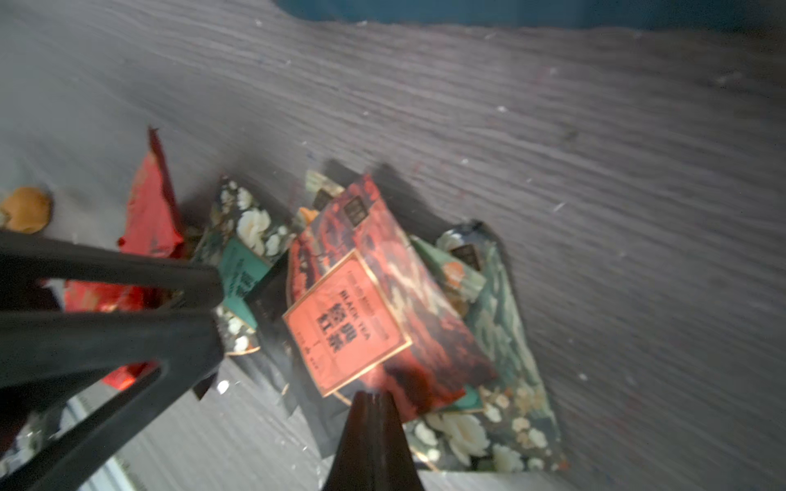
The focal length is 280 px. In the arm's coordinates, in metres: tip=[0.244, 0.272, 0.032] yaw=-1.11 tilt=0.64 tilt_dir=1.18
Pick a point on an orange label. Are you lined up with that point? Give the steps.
Orange label: pixel (353, 323)
Where the gripper would land if lowered straight down: (403, 380)
Error right in the picture ≈ -0.011 m
Error up in the picture ≈ 0.025 m
Picture right, in the arm's axes = (cos(yaw), sin(yaw)) = (cos(-1.11), sin(-1.11)) = (0.445, -0.896)
Picture up, in the arm's axes = (-sin(yaw), cos(yaw)) = (0.896, 0.445)
Move = error right * picture right + error up * picture up = -0.011 * (0.445, -0.896) + 0.025 * (0.896, 0.445) = (0.018, 0.021) m
Target = tip + move = (0.244, 0.272) + (0.018, 0.021) = (0.262, 0.293) m
Length of the move = sqrt(0.018^2 + 0.021^2) = 0.028 m
Lined up (within 0.02 m)? 0.028 >= 0.02, so no
